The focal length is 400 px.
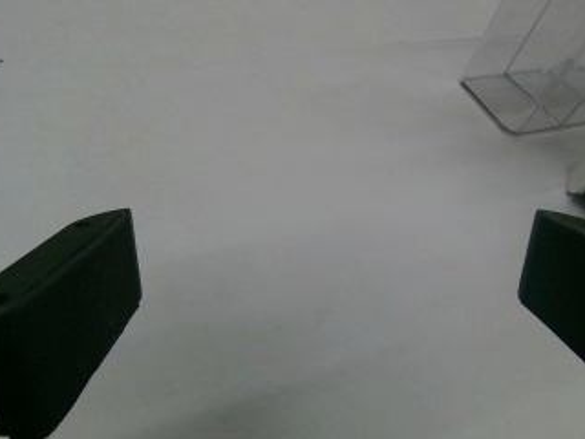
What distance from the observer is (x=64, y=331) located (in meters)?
0.065

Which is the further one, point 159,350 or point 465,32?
point 465,32

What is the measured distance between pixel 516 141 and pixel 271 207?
0.540 ft

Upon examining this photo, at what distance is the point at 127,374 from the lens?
0.139 metres

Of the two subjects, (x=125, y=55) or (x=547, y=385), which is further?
(x=125, y=55)

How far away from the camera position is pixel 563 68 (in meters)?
0.225

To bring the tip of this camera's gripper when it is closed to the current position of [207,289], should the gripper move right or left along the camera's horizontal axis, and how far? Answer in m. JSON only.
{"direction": "left", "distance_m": 0.047}

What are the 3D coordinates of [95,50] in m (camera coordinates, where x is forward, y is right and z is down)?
(0.244, -0.120, -0.103)

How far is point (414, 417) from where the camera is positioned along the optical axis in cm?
14.1

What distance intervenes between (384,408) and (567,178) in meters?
0.181

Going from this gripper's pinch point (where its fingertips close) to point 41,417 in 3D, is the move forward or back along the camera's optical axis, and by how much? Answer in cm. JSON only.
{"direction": "back", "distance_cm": 5.1}

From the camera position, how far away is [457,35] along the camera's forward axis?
0.313 metres

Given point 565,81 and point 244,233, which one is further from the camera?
point 565,81

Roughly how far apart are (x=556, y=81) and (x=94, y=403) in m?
0.285

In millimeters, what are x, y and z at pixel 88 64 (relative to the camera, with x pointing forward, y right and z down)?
(235, -120, -91)

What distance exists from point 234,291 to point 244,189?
0.178 ft

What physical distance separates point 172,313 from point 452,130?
0.192 m

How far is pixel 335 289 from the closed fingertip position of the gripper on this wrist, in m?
0.063

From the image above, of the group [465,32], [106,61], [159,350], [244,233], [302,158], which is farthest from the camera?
[465,32]

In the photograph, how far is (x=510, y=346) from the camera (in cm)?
16.2

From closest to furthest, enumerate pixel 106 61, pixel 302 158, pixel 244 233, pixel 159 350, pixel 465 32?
pixel 159 350 → pixel 244 233 → pixel 302 158 → pixel 106 61 → pixel 465 32

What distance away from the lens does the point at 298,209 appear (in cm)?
19.1

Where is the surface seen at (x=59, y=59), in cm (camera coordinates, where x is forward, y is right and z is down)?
(23.5, -13.6, -9.4)

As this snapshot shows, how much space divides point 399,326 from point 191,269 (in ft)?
0.293

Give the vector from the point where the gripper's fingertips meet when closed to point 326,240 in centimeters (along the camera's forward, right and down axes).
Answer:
(7.1, 0.3, 0.8)

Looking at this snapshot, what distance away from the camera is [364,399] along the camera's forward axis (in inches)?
5.65

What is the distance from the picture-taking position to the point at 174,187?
0.623 feet
